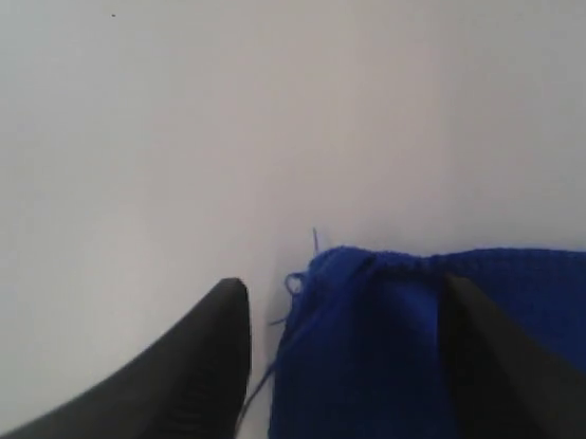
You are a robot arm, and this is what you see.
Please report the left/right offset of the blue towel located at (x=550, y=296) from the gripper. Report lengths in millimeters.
Right 58 millimeters
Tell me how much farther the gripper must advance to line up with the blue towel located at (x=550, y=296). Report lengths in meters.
0.025 meters
